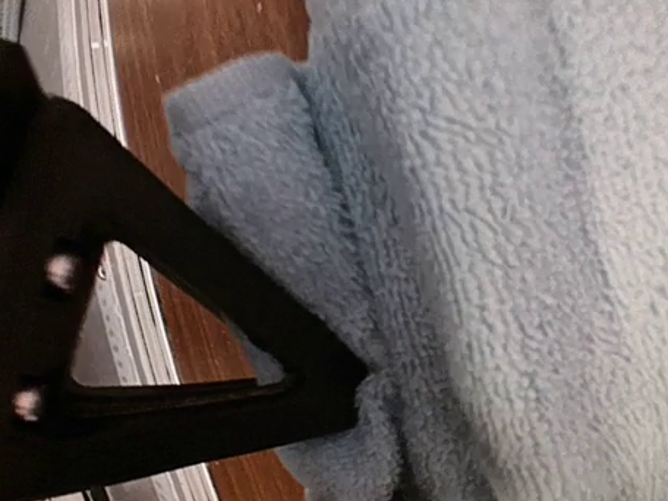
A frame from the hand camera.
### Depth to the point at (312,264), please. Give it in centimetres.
9.1

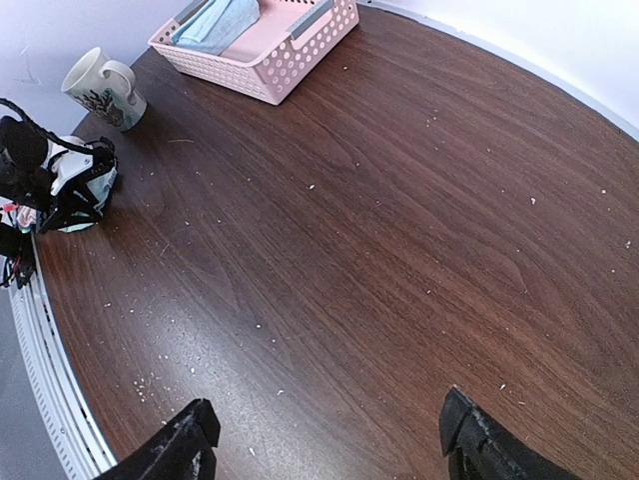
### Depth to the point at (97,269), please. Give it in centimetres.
41.0

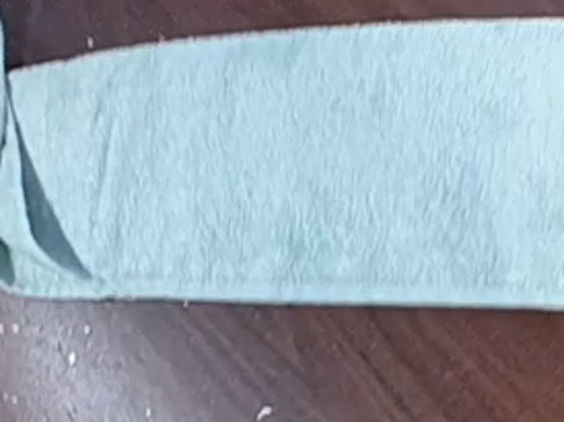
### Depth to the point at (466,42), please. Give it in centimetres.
30.0

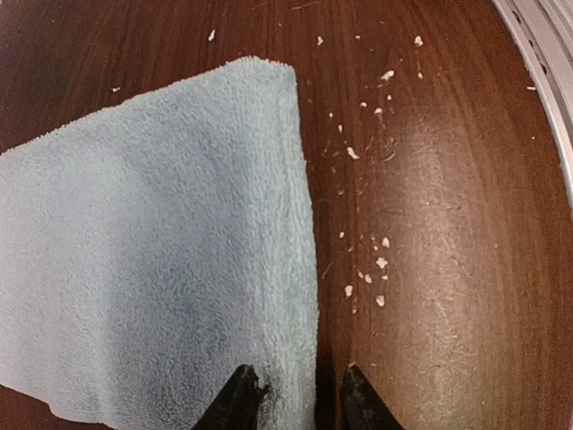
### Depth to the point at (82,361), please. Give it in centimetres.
11.1

